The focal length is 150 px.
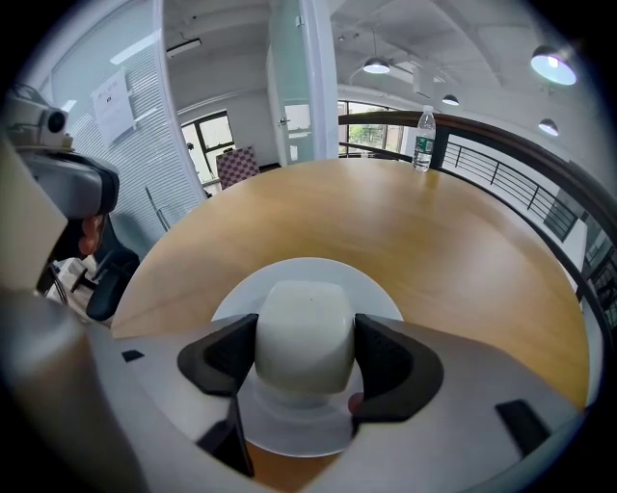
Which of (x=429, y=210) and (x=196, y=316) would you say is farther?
(x=429, y=210)

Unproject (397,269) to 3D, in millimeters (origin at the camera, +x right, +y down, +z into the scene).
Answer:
(95, 27, 139)

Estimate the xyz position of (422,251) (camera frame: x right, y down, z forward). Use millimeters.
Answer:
(141, 10, 151)

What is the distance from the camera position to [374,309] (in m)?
0.11

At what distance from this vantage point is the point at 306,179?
38.0cm

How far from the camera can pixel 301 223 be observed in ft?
0.72

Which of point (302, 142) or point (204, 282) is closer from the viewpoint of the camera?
point (204, 282)

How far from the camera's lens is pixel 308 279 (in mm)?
136

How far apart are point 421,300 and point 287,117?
1.79m

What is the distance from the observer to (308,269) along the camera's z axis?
14.5 centimetres

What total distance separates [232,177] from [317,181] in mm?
2495

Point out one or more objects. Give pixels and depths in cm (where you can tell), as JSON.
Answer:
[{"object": "white plate", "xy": [332, 272], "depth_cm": 14.0}, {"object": "water bottle", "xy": [421, 138]}]

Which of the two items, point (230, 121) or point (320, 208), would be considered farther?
point (230, 121)

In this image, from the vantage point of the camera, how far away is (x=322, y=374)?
0.197 ft

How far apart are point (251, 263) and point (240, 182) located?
397 millimetres

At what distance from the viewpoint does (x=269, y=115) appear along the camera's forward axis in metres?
2.82

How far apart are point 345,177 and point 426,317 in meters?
0.36

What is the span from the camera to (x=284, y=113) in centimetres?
125.6
